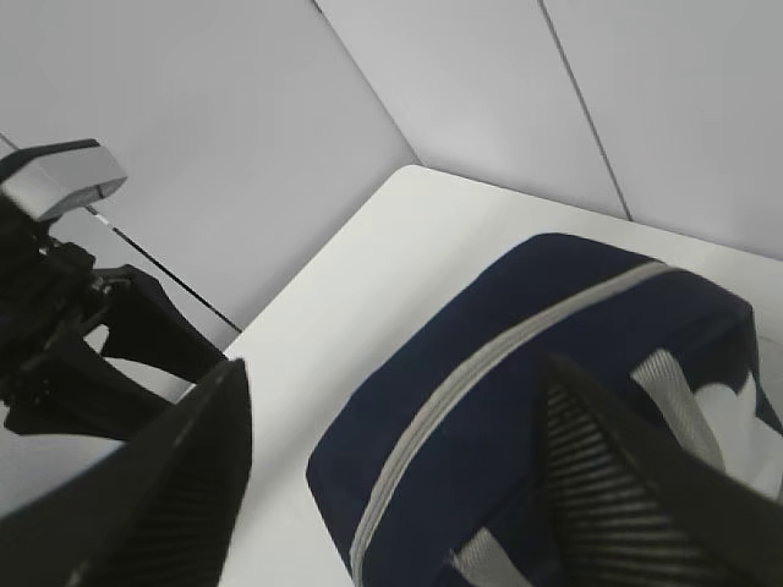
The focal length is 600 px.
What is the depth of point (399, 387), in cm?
33.0
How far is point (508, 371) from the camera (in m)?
0.295
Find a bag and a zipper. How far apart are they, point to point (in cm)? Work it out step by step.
Bag: pixel (425, 471), depth ≈ 28.8 cm
Zipper: pixel (485, 360), depth ≈ 30.5 cm
Offset in the image plane ≈ 6.0 cm
Depth offset = 30.5 - 28.8 = 1.7 cm
Straight-line distance = √(offset in the image plane² + depth offset²) = √(6.0² + 1.7²) = 6.2 cm
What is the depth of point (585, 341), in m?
0.291
